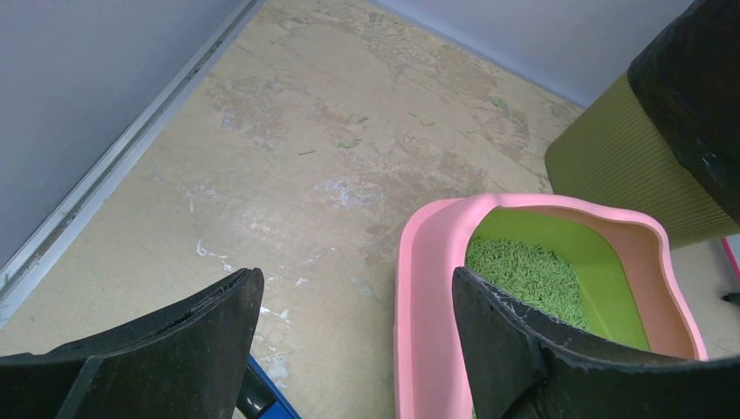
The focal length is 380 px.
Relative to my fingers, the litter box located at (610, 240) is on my right.
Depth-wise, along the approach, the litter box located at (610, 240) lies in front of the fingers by 166 mm.
